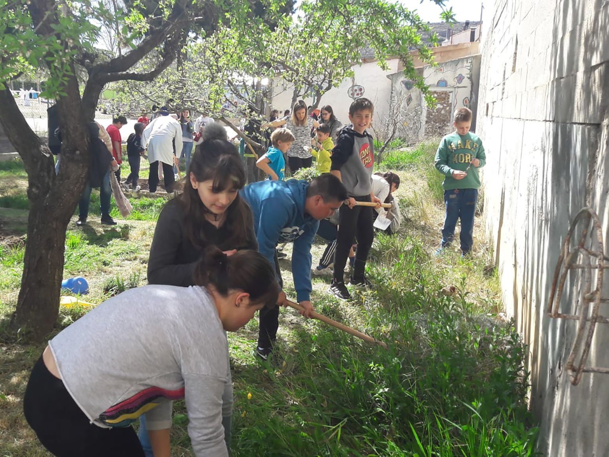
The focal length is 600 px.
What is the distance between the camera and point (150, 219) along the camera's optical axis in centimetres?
884

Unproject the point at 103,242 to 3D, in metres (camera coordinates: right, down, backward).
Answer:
(-2.45, 0.17, -7.22)

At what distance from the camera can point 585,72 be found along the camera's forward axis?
7.82 ft

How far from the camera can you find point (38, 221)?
4126 millimetres

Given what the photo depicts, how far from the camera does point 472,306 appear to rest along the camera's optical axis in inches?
172

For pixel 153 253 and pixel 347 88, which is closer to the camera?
pixel 153 253

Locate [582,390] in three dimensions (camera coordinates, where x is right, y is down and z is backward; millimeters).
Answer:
(868, 509, -1958)

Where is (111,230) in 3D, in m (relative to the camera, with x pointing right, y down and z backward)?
(-2.55, 0.03, -7.83)

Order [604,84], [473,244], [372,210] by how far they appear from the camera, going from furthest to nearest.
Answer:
[473,244], [372,210], [604,84]

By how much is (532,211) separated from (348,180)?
207cm

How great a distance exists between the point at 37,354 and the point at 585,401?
3.33 metres

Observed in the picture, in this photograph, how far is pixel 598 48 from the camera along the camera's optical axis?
2.22m

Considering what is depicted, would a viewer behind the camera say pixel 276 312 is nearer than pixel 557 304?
No

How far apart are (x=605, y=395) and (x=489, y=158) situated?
7.15m

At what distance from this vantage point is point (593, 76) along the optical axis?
2234 mm

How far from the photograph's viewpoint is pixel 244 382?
11.8 feet

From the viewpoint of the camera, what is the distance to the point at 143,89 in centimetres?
1429

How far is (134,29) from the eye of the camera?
164 inches

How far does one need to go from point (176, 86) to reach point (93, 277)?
614 cm

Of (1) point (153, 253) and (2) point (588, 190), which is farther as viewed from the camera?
(1) point (153, 253)

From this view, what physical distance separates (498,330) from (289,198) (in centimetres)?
143

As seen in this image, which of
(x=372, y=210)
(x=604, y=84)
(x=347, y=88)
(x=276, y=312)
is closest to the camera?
(x=604, y=84)

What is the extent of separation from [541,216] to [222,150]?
1.70 meters
